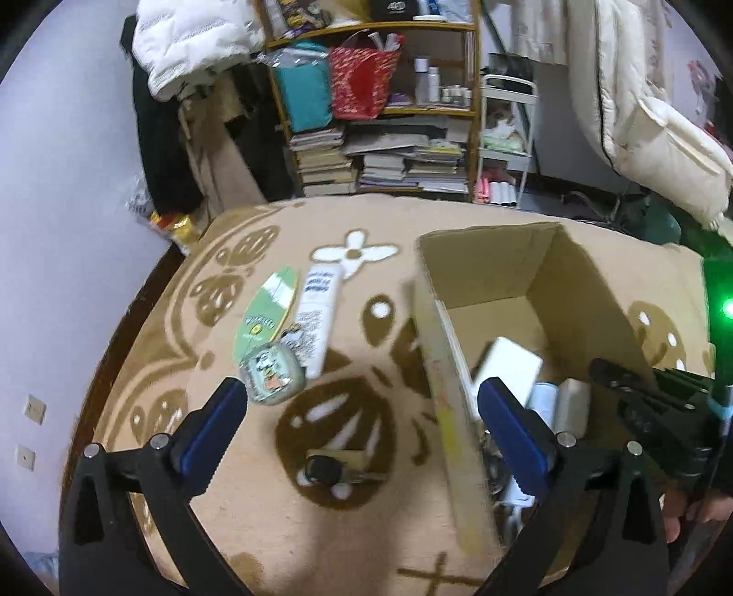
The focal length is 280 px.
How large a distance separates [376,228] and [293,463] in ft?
1.052

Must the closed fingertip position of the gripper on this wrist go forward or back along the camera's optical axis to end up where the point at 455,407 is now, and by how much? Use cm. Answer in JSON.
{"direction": "forward", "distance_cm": 2.8}

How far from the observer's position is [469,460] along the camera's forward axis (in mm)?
133

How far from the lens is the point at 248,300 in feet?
1.106

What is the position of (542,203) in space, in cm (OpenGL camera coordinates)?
(85.6, 45.6, -108.9)

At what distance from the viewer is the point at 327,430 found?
235 millimetres

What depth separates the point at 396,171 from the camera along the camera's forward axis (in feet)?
3.291

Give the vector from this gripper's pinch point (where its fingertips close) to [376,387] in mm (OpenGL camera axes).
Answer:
(14, -47, -125)

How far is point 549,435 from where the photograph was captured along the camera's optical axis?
0.211 feet

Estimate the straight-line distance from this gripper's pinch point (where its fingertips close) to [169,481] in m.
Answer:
0.097

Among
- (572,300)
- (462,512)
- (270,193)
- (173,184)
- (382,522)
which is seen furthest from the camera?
(270,193)

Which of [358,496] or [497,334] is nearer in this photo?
[358,496]

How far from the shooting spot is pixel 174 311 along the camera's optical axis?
36.5 cm

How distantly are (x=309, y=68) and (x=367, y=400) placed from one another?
2.994 ft

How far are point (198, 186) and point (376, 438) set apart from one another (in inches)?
40.96

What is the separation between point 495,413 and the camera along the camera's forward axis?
0.088 metres

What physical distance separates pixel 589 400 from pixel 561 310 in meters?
0.092

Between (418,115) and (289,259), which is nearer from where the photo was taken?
(289,259)

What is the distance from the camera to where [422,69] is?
2.352ft

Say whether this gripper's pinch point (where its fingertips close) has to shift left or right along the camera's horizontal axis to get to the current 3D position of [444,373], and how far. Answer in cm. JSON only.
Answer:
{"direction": "right", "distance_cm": 5.6}

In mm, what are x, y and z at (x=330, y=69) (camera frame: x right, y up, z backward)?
(-97, 714, -660)

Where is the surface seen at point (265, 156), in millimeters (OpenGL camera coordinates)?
(-404, 597, -1023)

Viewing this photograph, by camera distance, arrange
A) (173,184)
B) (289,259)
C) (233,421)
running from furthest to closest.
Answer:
(173,184), (289,259), (233,421)

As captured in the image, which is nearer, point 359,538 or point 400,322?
point 359,538

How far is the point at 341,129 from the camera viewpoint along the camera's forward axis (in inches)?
34.83

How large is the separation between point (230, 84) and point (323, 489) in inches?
45.10

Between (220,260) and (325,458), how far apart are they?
1.151 ft
